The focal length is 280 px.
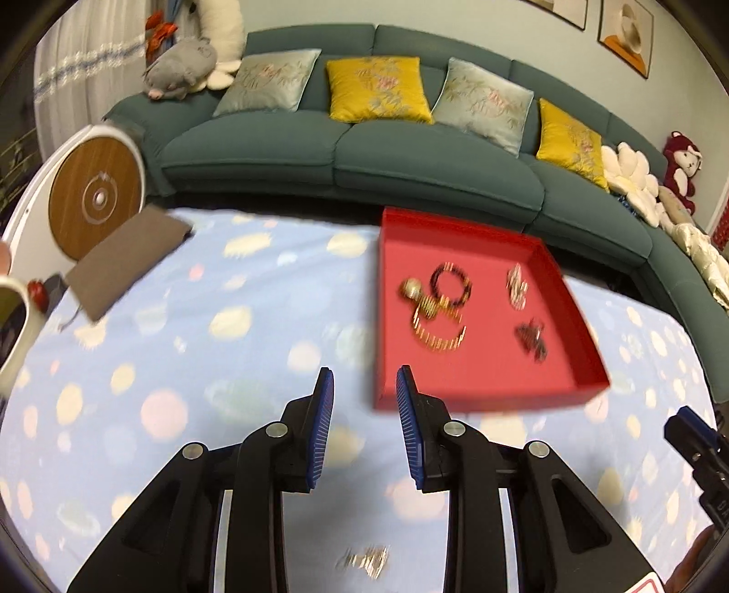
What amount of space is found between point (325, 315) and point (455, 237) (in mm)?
207

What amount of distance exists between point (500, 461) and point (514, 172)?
0.975 m

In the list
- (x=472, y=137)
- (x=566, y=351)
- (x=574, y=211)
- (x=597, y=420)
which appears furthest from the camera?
(x=472, y=137)

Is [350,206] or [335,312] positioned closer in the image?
[335,312]

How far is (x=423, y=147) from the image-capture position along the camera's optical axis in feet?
2.557

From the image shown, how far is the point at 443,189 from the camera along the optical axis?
0.782 metres

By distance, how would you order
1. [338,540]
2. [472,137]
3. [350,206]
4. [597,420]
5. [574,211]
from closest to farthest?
[338,540] < [597,420] < [574,211] < [472,137] < [350,206]

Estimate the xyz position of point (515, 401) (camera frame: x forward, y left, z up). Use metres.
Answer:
(0.198, -0.121, -0.077)

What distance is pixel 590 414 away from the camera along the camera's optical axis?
22.6 cm

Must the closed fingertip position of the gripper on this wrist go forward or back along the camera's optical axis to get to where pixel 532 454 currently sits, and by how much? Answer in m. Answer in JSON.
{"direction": "back", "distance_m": 0.071}

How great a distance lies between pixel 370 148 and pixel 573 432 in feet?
2.775

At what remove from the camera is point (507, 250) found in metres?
0.368

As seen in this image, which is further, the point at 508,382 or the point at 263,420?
the point at 508,382

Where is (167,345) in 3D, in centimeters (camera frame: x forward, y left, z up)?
(23.1, 19.9, -3.9)

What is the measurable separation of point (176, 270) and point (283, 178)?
0.642 m

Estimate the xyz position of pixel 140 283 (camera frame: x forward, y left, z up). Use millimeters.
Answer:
(279, 292, 30)

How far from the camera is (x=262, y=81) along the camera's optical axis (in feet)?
2.843

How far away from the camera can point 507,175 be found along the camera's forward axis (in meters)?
0.762

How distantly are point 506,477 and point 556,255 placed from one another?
1443 mm

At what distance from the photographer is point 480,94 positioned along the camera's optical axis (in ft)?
2.867

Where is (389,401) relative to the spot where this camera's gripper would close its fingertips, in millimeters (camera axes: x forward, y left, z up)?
(68, -17, -34)

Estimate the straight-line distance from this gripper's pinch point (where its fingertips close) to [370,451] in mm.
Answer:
103

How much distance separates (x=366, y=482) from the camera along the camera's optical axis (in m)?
0.182

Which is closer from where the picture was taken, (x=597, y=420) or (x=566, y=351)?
(x=597, y=420)

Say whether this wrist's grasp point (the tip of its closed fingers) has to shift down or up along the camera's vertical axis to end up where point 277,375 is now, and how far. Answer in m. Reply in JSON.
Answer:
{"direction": "down", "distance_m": 0.025}

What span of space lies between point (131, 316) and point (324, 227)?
0.920 ft

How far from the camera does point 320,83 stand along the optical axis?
0.965 metres
